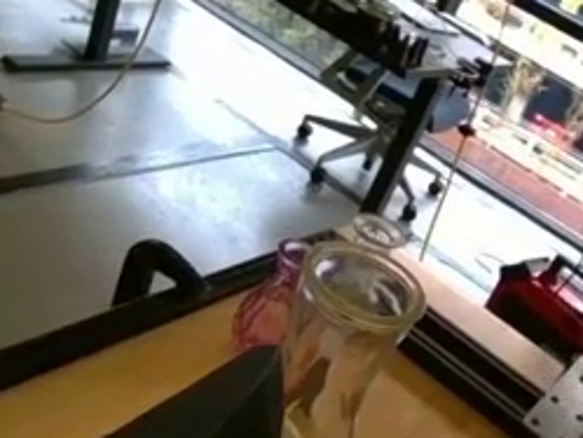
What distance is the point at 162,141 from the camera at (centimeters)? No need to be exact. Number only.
271
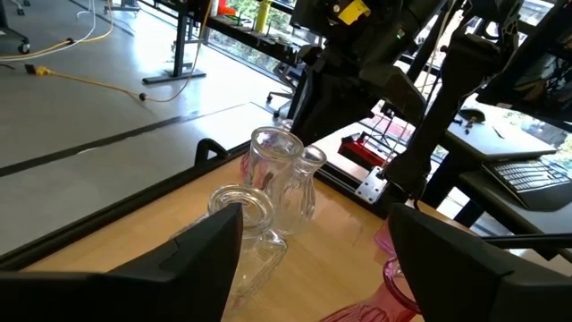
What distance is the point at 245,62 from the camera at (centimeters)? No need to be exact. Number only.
366
